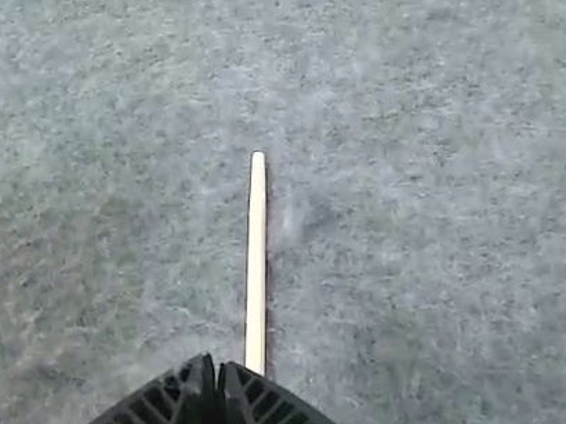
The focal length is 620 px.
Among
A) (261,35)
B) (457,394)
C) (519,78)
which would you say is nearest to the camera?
(457,394)

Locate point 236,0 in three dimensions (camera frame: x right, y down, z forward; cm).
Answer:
(-2.0, -9.1, 27.5)

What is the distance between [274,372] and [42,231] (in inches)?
4.19

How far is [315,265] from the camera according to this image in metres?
0.199

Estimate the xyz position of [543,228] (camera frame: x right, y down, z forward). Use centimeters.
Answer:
(7.8, 0.5, 19.1)

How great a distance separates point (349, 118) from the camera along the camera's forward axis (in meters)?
0.228

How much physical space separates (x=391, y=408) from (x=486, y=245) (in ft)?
0.191

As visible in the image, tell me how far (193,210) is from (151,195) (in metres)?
0.019

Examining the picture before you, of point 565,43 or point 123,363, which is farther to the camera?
point 565,43

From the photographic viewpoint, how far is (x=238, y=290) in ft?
0.653

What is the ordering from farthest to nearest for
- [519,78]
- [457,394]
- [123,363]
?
[519,78], [123,363], [457,394]

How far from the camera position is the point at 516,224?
0.635 feet

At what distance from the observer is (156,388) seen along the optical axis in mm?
113

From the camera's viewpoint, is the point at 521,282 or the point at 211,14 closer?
the point at 521,282

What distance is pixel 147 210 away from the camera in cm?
22.4

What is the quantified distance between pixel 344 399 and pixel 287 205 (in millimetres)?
70

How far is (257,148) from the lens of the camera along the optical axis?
229 millimetres

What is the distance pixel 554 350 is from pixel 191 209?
0.405 ft

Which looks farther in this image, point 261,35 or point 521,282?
point 261,35

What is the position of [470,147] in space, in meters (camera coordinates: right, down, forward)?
(0.062, -0.021, 0.212)

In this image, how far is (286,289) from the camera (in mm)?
196

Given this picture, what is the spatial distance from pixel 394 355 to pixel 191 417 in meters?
0.082

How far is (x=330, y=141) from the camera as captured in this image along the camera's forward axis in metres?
0.224
